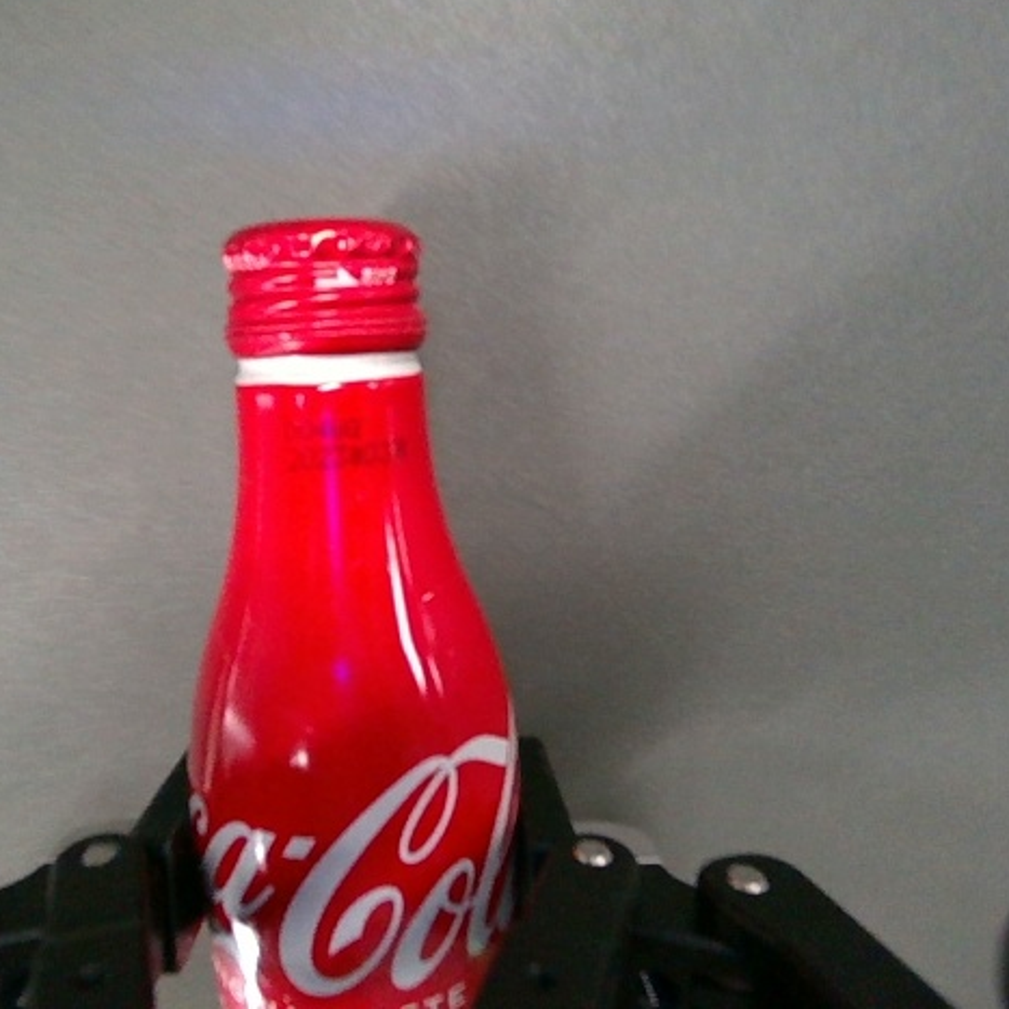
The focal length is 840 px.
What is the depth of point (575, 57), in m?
0.144
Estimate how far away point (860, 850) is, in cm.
17.0
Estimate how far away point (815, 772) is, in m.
0.167
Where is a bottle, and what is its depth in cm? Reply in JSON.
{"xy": [353, 772], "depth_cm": 10.0}
